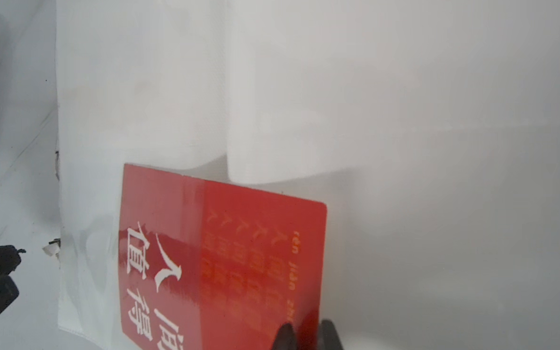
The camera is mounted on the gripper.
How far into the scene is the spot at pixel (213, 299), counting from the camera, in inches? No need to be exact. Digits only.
5
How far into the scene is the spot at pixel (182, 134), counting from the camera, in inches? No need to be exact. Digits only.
6
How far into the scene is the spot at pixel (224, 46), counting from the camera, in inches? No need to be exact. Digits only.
6
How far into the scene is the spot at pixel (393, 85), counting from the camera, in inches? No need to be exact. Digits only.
4
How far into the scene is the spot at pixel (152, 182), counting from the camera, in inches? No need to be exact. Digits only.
7
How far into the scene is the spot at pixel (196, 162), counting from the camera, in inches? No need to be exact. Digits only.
6
